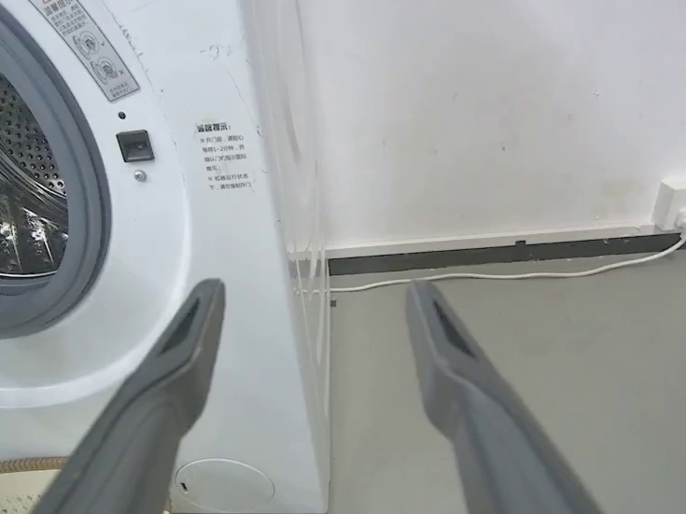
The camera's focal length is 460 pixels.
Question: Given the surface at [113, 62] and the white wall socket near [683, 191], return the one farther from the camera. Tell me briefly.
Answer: It's the white wall socket near [683, 191].

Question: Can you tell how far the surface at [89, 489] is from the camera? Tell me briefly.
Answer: I'd estimate 5.9 centimetres.

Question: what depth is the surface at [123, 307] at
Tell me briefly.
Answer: The surface at [123, 307] sits about 39.1 centimetres away.

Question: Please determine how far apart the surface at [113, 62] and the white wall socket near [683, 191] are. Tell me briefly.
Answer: About 97.2 centimetres apart.

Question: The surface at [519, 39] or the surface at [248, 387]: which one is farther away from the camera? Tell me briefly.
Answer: The surface at [519, 39] is deeper.

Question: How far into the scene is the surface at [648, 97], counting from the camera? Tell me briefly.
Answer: The camera is 82.1 centimetres from the surface at [648, 97].

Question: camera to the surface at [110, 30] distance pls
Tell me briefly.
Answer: I'd say 27.5 centimetres.

